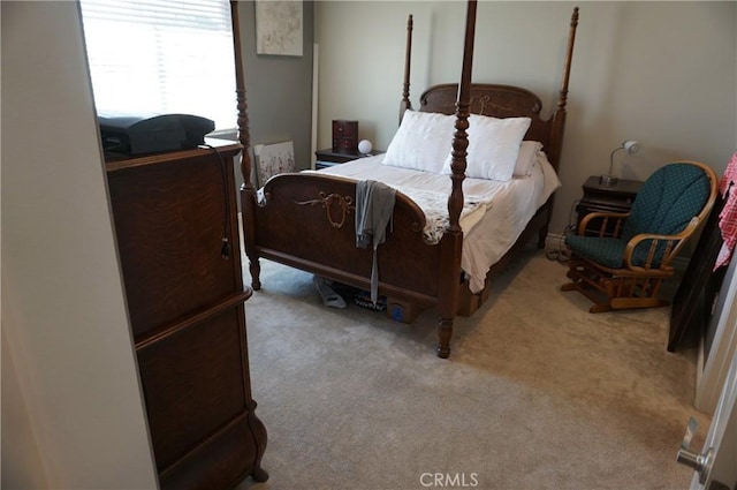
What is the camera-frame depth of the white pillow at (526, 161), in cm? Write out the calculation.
Opposite edges: (533, 141), (522, 177)
Real size across the line of sight ≈ 28.2 cm
Size in pixels = √((533 - 522)² + (177 - 141)²) = 38 px
Focal length ≈ 470 px
Distance from the camera = focal length × real size / size in pixels = 470 × 28.2 / 38 = 348.8 cm
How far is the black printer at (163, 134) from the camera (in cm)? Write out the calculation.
Opposite edges: (100, 134), (215, 129)
Real size across the line of sight ≈ 27.0 cm
Size in pixels = √((215 - 100)² + (134 - 129)²) = 115 px
Distance from the camera = focal length × real size / size in pixels = 470 × 27.0 / 115 = 110.3 cm
